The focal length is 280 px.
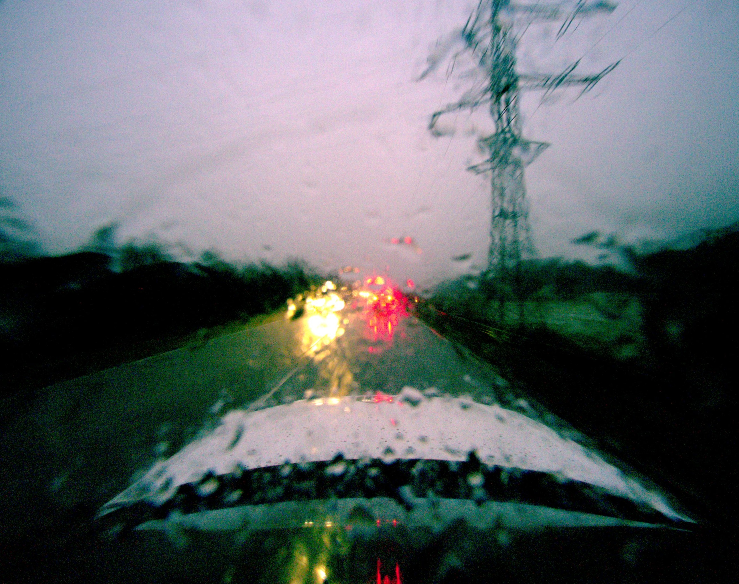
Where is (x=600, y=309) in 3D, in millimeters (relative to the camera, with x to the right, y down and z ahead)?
(4237, 362, 5196)

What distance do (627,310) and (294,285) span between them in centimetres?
3499

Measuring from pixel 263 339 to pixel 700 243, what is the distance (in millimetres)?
10470

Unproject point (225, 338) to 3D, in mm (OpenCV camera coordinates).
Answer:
(-5180, 1639, 9593)

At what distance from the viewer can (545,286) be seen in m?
6.17

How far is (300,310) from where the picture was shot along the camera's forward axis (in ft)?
72.5

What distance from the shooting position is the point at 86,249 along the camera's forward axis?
41.8 ft

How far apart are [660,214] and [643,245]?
649 millimetres

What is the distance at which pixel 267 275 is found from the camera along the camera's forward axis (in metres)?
29.2

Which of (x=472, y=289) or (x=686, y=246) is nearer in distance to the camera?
(x=686, y=246)

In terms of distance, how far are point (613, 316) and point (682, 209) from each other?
201 cm

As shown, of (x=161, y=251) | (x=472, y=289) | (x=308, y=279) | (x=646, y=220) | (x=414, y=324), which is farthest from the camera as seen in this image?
(x=308, y=279)

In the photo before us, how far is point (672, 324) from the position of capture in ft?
15.4

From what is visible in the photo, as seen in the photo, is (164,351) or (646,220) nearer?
(646,220)

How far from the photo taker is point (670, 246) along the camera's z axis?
171 inches

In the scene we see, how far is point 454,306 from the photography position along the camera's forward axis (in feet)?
40.3

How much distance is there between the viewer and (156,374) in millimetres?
5317

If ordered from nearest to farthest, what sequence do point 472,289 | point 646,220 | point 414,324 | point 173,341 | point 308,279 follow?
point 646,220 → point 173,341 → point 472,289 → point 414,324 → point 308,279

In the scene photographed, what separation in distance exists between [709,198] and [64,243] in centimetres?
1706

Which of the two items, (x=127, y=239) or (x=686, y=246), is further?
(x=127, y=239)

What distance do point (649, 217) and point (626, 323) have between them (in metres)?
1.89

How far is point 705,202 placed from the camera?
14.2 ft

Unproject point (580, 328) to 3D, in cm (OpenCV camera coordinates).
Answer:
(317, 58, 426)
